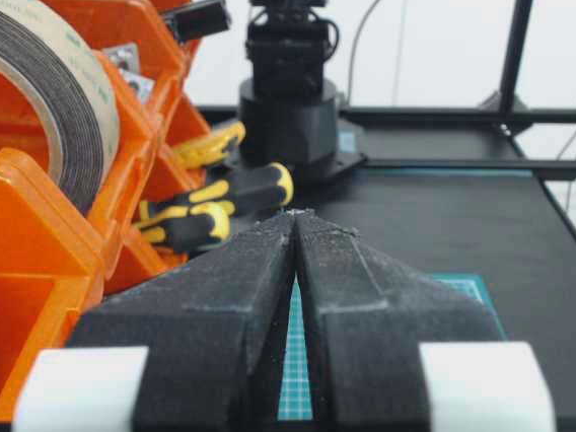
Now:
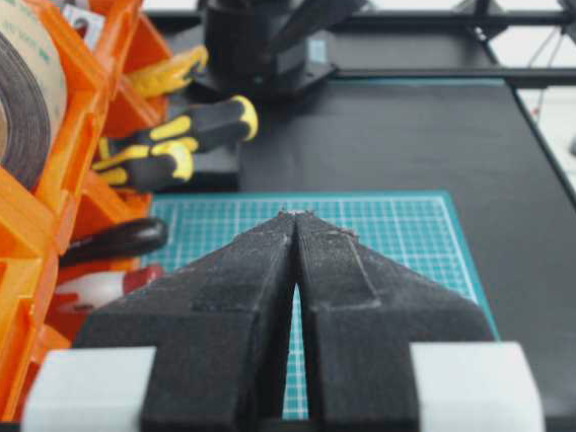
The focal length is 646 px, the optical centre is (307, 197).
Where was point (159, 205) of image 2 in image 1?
hidden
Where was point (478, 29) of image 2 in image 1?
[503, 126]
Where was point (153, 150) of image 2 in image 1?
[192, 210]
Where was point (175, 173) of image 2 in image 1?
[213, 232]
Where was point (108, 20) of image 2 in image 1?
[156, 85]
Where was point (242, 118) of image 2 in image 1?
[279, 183]
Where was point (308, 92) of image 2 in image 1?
[339, 180]
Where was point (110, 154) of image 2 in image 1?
[149, 216]
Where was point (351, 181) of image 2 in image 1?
hidden
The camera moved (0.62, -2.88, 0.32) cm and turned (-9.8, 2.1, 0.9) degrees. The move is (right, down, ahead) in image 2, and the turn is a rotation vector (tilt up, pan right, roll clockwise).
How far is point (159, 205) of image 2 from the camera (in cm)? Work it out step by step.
In image 1: hidden, so can't triangulate
Estimated depth ≈ 60.8 cm
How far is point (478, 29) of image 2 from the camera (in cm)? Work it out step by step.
In image 1: (503, 126)
Lens distortion: small
With the camera's turn undone = (503, 126) rotated by (9.8, -2.1, -0.9) degrees = (482, 9)
Shift in y = 9 - 29 = -20 px
Pixels from centre = 9 - 197 = -188 px
Depth = (focal length × move down - pixels from centre × move ahead) / shift = (646 × (-2.88) - (-188) × 0.32) / (-20) = (-1860.48 - (-60.16)) / (-20) = -1800.32 / (-20) = 90.0 cm
